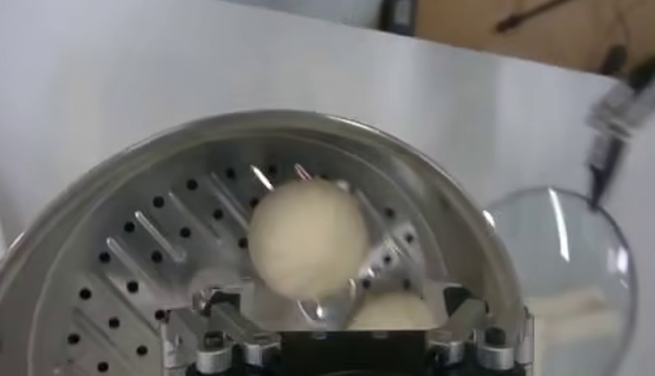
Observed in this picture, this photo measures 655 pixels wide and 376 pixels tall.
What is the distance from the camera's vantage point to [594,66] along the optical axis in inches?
56.60

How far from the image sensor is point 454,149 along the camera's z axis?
48.9 centimetres

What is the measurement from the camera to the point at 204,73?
1.344ft

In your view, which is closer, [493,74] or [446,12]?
[493,74]

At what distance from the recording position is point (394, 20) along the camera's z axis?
3.820ft

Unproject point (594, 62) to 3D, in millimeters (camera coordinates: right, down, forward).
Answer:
(892, -418, 1438)

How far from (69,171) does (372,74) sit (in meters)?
0.311

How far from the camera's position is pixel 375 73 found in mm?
460

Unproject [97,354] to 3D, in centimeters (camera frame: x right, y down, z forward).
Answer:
(-14.1, 10.2, 25.6)

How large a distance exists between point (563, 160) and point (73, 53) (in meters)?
0.547

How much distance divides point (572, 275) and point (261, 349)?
508 mm

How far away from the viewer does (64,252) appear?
0.795ft

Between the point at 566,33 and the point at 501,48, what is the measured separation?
0.258 meters

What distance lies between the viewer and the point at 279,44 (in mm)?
430

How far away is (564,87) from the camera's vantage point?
52.9 cm

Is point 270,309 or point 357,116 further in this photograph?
point 357,116

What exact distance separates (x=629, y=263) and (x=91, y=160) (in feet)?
2.085

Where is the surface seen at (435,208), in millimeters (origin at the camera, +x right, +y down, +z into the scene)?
(72, 14, 290)

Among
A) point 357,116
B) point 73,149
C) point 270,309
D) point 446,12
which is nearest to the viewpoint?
point 270,309

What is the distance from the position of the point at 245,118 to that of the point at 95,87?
0.252m

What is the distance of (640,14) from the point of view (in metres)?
1.486

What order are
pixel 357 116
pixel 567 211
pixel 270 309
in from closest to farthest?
pixel 270 309 → pixel 357 116 → pixel 567 211

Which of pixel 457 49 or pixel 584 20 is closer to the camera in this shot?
pixel 457 49
